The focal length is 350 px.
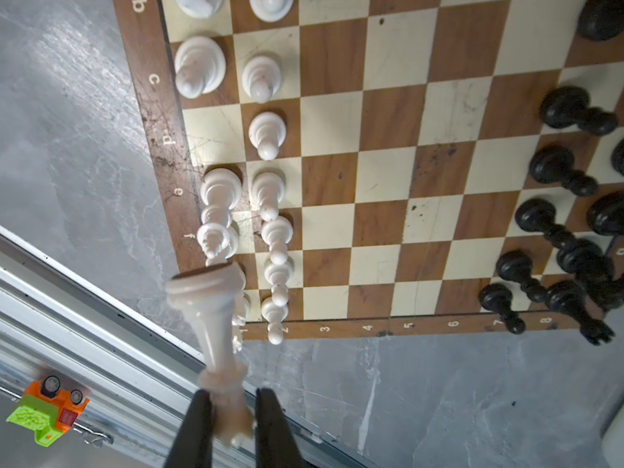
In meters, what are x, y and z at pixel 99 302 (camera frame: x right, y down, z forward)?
(-0.146, 0.045, 0.219)

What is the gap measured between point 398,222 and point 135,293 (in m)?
0.166

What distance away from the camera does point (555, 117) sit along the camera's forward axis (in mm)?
163

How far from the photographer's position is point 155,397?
0.283 metres

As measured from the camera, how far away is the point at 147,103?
0.136 m

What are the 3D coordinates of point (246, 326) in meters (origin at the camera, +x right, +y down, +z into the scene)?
(-0.043, 0.054, 0.221)

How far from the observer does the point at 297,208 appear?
0.578ft

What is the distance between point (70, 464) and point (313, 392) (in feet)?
0.881

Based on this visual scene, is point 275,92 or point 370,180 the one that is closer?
point 275,92

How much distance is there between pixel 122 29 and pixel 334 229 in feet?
0.423

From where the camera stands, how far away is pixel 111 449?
1.049ft

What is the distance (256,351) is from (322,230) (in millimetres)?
119

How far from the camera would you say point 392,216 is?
18.7cm

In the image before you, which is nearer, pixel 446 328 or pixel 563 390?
pixel 446 328

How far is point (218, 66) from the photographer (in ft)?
0.416

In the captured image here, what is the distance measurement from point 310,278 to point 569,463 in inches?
12.89

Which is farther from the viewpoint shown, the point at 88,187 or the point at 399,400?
the point at 399,400

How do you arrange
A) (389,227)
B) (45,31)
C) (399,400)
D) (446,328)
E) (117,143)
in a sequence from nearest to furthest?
1. (45,31)
2. (117,143)
3. (389,227)
4. (446,328)
5. (399,400)

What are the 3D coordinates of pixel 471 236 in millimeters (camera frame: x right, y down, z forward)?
(77, 0, 201)

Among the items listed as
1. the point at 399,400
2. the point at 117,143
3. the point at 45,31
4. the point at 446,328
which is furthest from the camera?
the point at 399,400

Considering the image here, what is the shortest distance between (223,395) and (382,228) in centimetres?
12.5

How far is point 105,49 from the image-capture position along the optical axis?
13.5cm

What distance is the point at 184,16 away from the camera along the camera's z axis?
121mm
